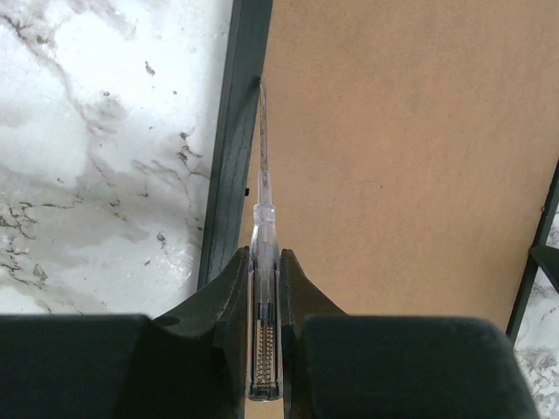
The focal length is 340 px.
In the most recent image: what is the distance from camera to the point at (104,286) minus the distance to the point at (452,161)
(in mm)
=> -81
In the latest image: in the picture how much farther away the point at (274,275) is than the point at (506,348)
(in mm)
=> 94
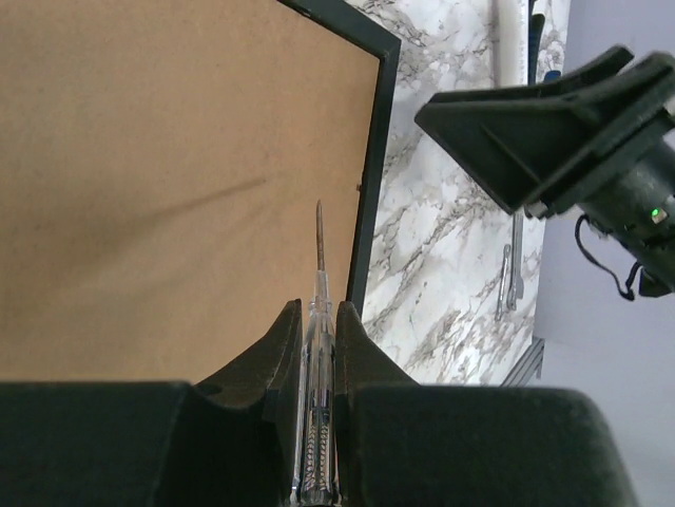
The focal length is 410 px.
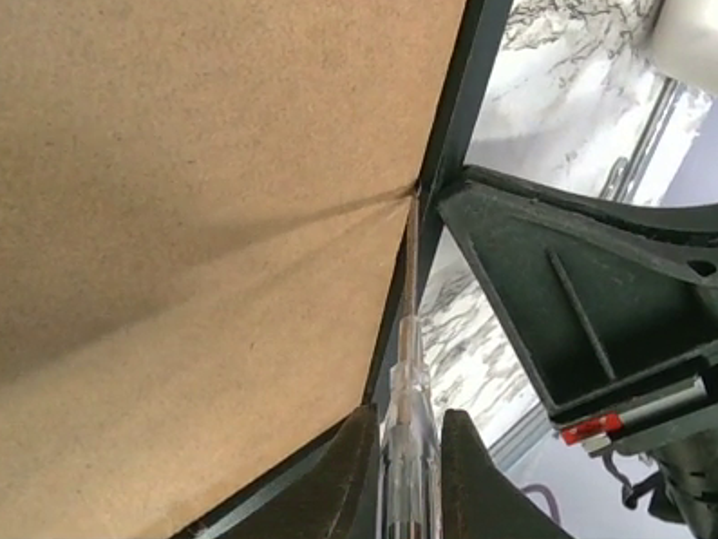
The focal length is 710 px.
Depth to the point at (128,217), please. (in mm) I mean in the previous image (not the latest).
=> 163
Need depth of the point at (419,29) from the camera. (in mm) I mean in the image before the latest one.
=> 299
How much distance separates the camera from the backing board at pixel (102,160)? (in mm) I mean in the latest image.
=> 121
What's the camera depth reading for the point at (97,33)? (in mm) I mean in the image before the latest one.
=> 142
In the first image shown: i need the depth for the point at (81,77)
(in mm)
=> 144
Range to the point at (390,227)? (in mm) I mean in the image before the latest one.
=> 323
